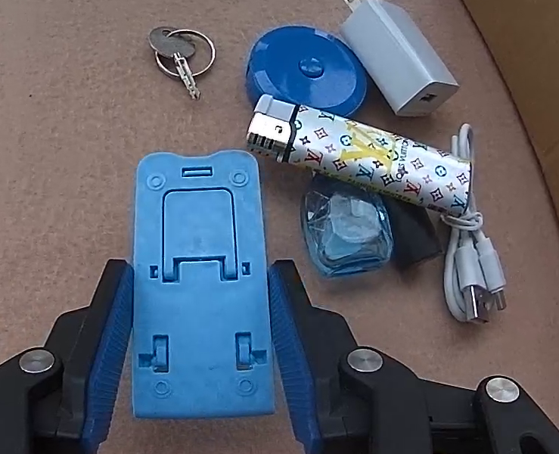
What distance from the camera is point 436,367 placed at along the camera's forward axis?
0.158m

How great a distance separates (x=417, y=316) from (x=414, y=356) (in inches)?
0.57

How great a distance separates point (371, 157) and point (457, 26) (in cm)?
12.8

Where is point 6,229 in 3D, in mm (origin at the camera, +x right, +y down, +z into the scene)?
(-92, 4, 140)

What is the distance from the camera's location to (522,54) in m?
0.193

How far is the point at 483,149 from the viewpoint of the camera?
196 millimetres

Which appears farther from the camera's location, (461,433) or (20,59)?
(20,59)

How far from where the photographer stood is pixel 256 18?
194 mm

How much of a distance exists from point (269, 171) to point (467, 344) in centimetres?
10.0

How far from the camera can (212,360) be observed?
0.114 meters

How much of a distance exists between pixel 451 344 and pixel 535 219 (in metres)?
0.074

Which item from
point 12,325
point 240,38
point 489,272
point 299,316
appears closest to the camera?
point 299,316

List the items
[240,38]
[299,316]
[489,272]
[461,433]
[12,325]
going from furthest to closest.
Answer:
[240,38], [489,272], [12,325], [299,316], [461,433]

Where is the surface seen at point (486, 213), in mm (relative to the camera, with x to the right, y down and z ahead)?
(88, -3, 185)

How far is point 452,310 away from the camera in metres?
0.162

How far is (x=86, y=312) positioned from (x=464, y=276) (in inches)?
4.97

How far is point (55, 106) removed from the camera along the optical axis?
159 mm

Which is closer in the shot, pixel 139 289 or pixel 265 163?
pixel 139 289

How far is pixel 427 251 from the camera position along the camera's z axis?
0.157 meters

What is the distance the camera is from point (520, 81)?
0.199m

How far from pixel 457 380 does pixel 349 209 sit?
7.7cm

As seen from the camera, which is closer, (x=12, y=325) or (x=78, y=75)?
(x=12, y=325)

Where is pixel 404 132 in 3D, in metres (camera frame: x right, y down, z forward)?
(0.053, -0.038, 0.189)
